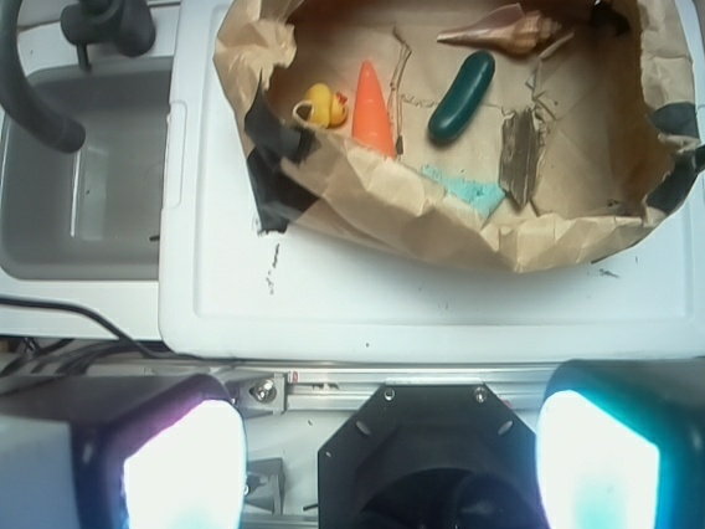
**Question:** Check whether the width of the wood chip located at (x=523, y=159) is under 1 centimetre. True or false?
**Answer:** False.

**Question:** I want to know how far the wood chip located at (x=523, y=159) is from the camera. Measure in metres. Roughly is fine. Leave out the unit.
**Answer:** 0.30

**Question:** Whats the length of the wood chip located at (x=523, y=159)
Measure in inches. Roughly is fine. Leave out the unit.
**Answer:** 3

